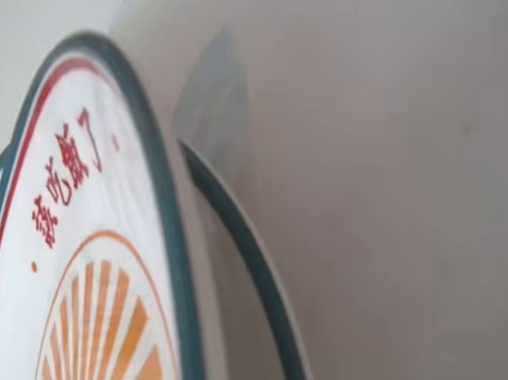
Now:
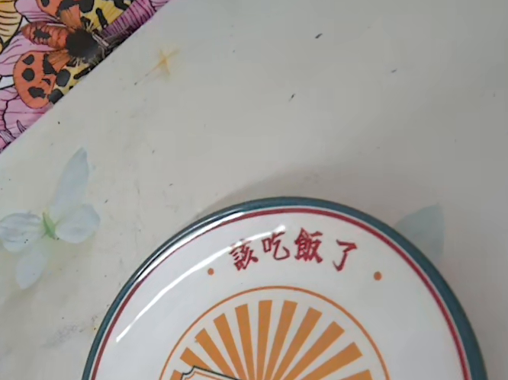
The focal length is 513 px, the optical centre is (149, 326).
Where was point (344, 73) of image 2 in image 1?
out of view
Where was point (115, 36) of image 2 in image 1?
out of view
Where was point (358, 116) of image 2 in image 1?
out of view
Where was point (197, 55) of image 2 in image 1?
out of view
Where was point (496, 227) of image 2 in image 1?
[310, 12]
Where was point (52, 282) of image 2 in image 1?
out of view
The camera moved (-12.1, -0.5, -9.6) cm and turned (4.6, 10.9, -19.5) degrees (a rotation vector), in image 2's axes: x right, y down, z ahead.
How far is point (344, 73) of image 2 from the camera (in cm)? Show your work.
Match in image 1: out of view, so can't triangulate
Depth by eye ~ 29.5 cm
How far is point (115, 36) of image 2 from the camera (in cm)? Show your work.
Match in image 1: out of view, so can't triangulate
Depth by eye ~ 44.8 cm
